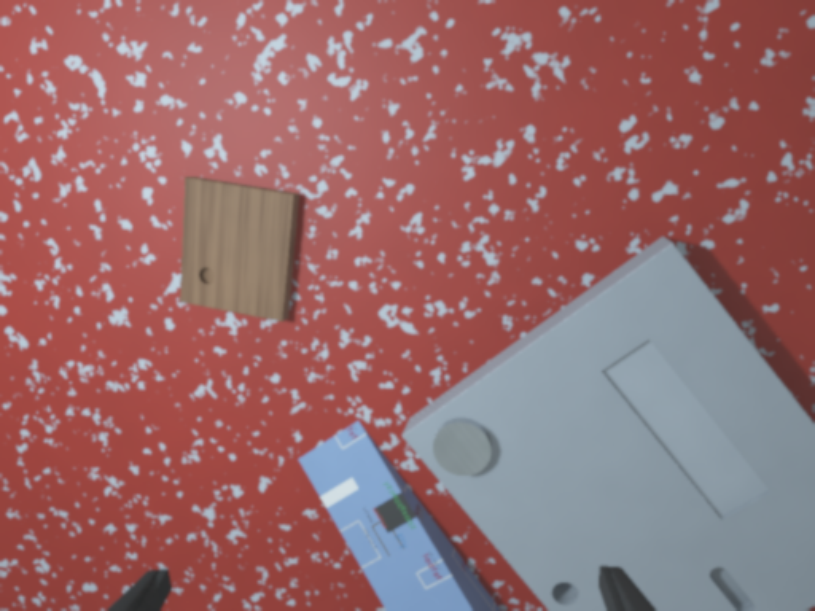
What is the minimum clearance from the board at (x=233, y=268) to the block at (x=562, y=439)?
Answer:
About 10.0 cm.
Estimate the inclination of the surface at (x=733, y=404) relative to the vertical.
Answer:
About 90 deg.
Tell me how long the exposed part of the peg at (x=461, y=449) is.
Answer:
About 0.7 cm.
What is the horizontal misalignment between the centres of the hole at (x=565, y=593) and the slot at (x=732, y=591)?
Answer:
About 9.3 cm.
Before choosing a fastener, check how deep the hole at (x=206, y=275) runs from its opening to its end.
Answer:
About 0.4 cm.
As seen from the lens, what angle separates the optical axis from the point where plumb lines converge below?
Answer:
About 18 deg.
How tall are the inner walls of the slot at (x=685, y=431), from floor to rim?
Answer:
About 0.3 cm.
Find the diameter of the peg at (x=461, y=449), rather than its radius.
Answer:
About 3.4 cm.
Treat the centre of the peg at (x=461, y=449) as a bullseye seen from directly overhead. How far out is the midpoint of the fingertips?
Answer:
About 9.9 cm.
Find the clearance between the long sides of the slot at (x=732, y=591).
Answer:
About 1.0 cm.
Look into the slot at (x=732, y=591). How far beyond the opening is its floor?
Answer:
About 0.9 cm.
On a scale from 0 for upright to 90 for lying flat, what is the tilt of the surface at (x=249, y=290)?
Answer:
About 90 deg.
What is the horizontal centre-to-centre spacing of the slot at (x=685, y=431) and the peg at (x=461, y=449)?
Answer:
About 12.2 cm.
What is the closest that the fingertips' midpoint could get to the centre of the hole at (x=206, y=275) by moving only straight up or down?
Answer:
About 17.4 cm.
